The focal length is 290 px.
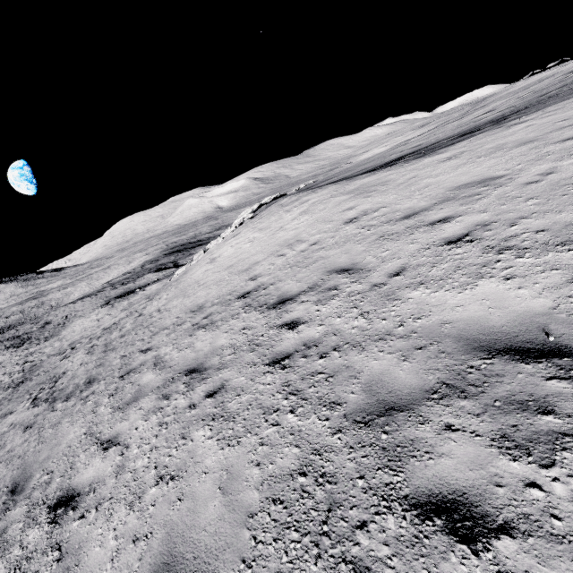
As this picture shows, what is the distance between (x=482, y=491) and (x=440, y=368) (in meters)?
1.38

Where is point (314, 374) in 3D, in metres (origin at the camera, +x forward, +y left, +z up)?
(4.34, -0.43, -1.34)

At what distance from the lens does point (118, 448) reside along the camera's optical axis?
5.17 m

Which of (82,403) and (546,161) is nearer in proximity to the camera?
(546,161)

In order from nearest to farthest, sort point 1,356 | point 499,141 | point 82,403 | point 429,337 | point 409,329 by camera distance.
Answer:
point 429,337 → point 409,329 → point 82,403 → point 499,141 → point 1,356

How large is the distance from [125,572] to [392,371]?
368 cm

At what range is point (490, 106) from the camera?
67.9 feet

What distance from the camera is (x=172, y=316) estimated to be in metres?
11.3

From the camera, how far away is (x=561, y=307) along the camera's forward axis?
340cm

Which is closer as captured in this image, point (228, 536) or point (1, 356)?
point (228, 536)

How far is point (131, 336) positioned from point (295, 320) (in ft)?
31.1

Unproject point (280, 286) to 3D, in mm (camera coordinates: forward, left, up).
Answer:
(7992, 162, 12)

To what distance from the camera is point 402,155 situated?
16344mm

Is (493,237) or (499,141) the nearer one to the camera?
(493,237)

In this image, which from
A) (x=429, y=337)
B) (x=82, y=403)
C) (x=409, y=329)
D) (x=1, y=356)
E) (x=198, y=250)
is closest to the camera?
(x=429, y=337)

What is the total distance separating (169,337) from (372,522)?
319 inches

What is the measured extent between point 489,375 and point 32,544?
647 centimetres

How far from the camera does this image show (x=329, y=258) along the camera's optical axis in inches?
312

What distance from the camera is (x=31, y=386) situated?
15383mm

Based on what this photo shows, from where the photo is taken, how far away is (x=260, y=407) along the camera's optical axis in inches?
166

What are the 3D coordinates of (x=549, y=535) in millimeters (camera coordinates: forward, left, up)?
(1878, -1722, -1634)

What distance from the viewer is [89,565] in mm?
3314

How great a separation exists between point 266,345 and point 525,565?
176 inches
